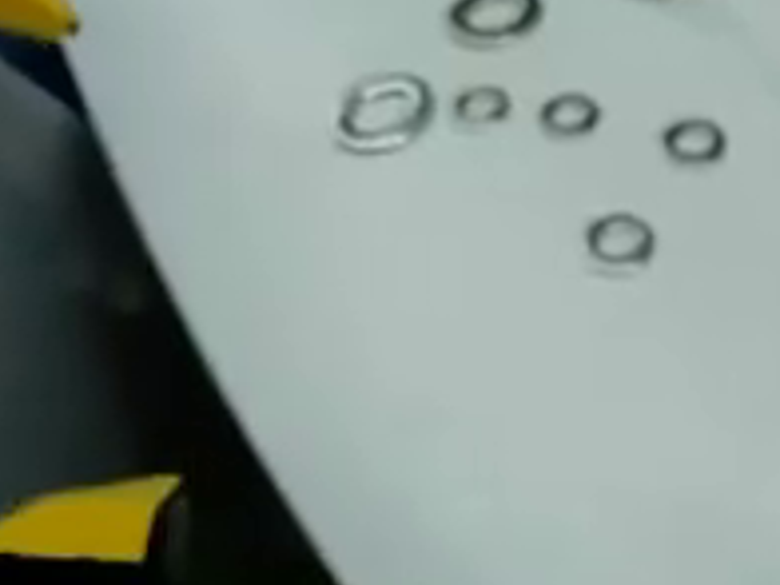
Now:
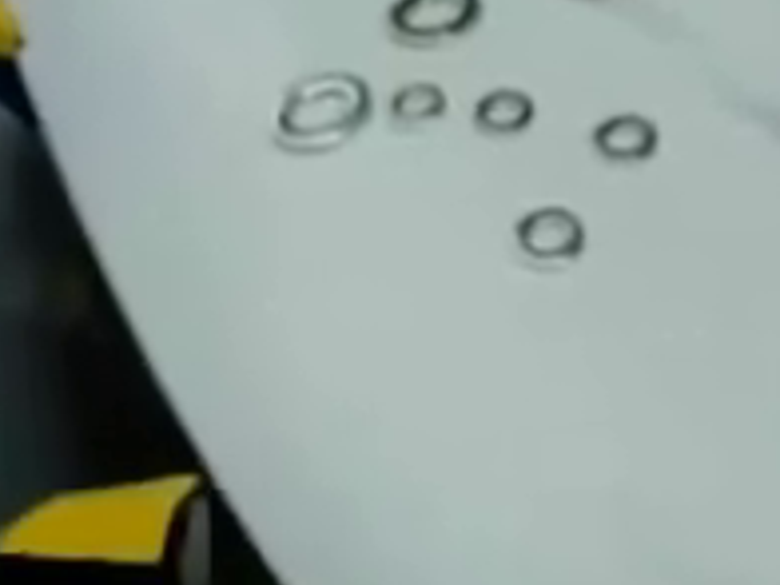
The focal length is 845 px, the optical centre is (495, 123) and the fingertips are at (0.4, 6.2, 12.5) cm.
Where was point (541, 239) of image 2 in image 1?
[610, 245]
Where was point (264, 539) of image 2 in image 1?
[321, 537]
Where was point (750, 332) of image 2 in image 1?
out of view
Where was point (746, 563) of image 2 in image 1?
out of view
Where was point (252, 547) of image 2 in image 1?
[309, 545]
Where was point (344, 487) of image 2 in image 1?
[404, 488]
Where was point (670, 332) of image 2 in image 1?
[738, 337]
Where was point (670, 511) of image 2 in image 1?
[730, 515]
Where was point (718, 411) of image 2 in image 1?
out of view
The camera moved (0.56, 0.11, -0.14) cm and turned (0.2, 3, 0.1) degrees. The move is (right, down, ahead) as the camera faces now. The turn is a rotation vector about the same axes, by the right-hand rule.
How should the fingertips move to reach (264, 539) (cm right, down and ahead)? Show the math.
Match in image 1: (321, 537)
Lens distortion: too large to triangulate
Depth: about 17.3 cm
Right of the camera: about -5.3 cm
Down from the camera: about 9.6 cm
Offset = (right, down, depth) - fingertips = (-5.3, 9.6, 17.3) - (0.4, 6.2, 12.5) = (-5.7, 3.4, 4.8) cm
Between the fingers? no
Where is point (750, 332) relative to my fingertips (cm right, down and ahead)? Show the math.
Match in image 1: out of view, so can't triangulate
Depth: about 19.7 cm
Right of the camera: about 6.3 cm
Down from the camera: about 5.1 cm
Offset = (right, down, depth) - fingertips = (6.3, 5.1, 19.7) - (0.4, 6.2, 12.5) = (5.9, -1.1, 7.2) cm
Between the fingers? no
